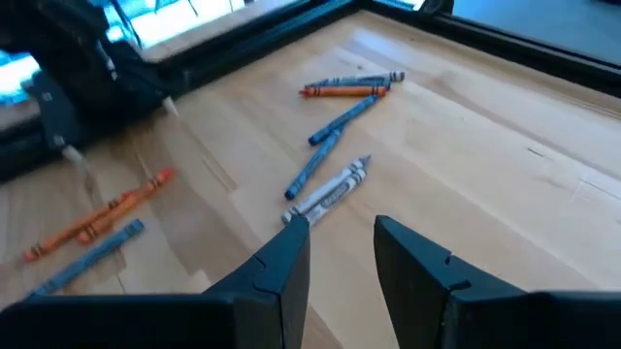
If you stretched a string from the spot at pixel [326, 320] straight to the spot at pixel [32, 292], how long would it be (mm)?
The vector from the spot at pixel [326, 320] to the spot at pixel [32, 292] has a length of 210 mm.
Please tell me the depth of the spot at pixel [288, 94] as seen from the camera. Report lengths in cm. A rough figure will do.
The z-distance from the camera to the spot at pixel [288, 94] is 35 cm.
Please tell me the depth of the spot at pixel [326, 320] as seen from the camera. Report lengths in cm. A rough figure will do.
From the lens, the spot at pixel [326, 320] is about 19 cm away.
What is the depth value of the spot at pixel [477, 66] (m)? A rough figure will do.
The distance from the camera to the spot at pixel [477, 66] is 0.34 m.
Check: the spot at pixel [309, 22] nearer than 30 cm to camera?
No.
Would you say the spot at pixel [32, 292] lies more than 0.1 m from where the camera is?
Yes.
